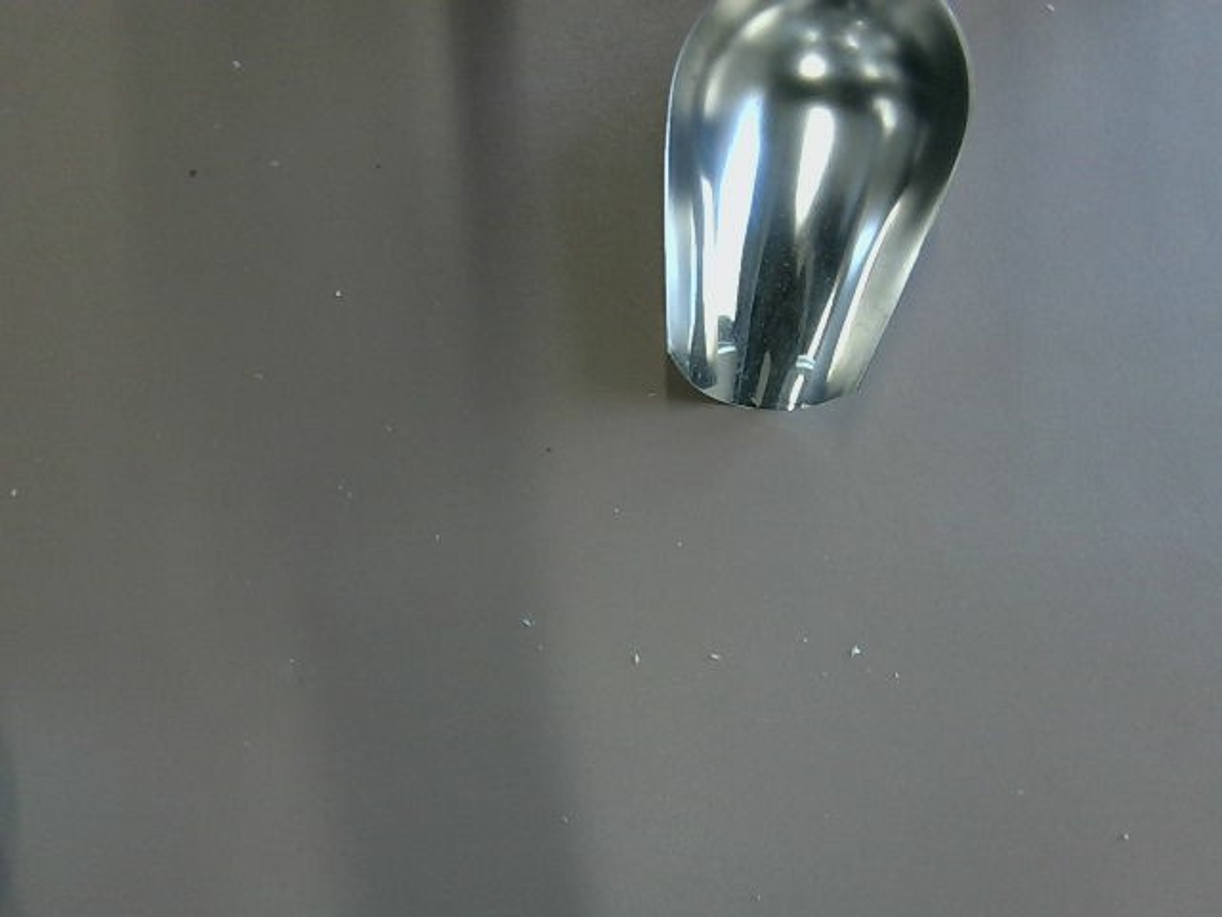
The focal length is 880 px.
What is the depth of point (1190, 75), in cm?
31.8
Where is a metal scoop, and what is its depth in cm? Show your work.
Position in the image: (812, 191)
Opposite edges: (665, 205), (940, 205)
Apparent span = 940 − 665 = 275 px
Physical span ≈ 9.1 cm
Depth = focal length × physical span / apparent span = 880 × 9.1 / 275 = 29.1 cm
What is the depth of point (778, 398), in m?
0.31
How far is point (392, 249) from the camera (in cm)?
32.6
